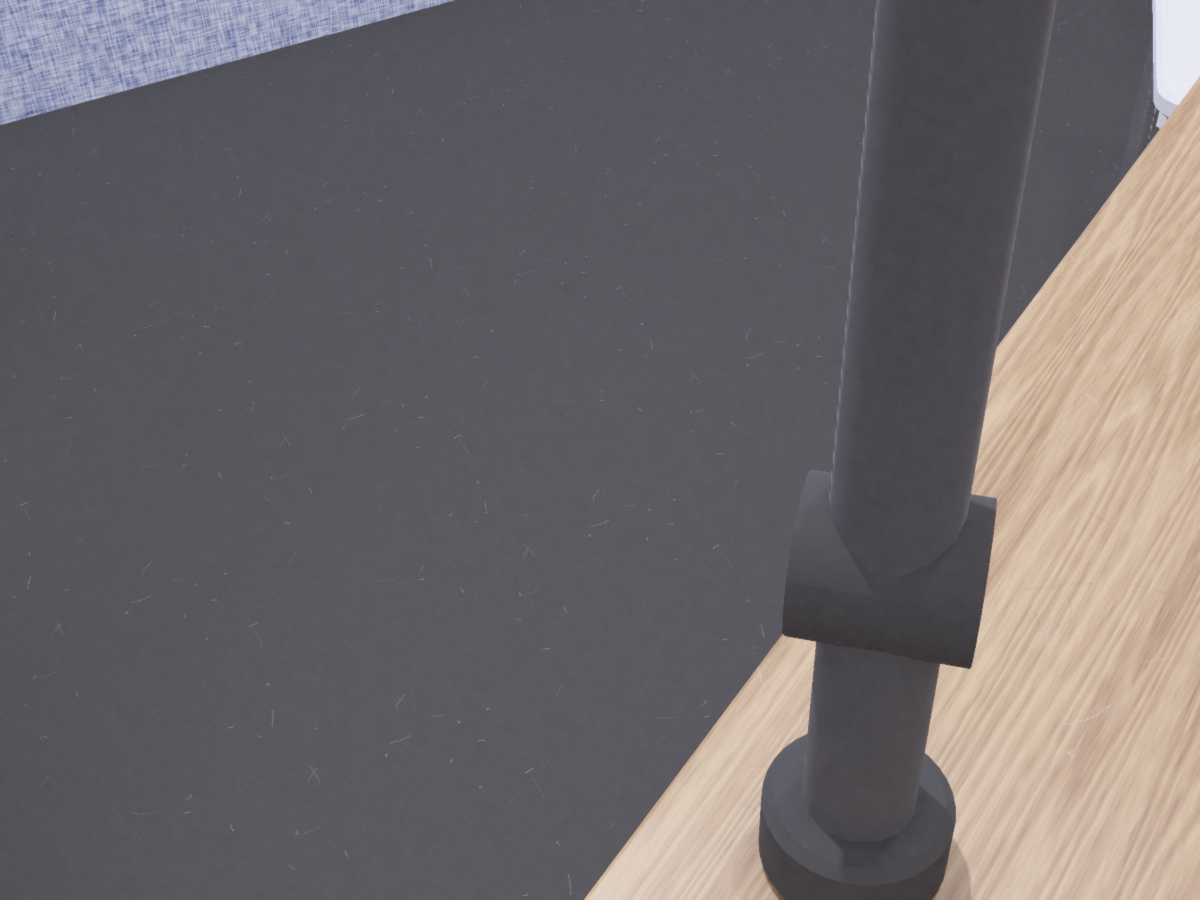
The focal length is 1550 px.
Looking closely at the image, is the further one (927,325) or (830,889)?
(830,889)

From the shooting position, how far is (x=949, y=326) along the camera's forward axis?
39.0 centimetres

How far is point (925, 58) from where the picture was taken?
0.346m

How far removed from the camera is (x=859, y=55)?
2.823 m

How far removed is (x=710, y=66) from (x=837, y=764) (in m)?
2.435

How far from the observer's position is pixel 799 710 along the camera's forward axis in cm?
62.1

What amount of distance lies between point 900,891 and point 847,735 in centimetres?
7.0

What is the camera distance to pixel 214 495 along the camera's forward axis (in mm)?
1981

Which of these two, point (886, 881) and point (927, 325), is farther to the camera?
point (886, 881)

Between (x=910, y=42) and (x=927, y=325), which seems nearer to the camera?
(x=910, y=42)

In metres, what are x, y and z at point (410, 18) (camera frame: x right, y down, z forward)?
(-0.364, -0.830, 2.990)

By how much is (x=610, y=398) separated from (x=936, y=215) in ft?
5.696

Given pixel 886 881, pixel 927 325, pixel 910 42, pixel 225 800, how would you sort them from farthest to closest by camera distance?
pixel 225 800 > pixel 886 881 > pixel 927 325 > pixel 910 42

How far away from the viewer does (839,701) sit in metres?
0.491

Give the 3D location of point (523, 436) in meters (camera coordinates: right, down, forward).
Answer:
(-0.101, -0.018, 2.050)

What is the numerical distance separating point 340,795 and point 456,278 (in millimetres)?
938

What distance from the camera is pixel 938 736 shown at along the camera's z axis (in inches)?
23.97

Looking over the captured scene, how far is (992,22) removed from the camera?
337mm

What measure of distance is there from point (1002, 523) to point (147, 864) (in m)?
1.145

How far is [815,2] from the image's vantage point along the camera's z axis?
2.991m

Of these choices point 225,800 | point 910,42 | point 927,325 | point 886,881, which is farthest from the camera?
point 225,800

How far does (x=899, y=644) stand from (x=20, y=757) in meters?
1.437

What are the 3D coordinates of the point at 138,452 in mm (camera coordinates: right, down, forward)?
(-608, 3, 2048)
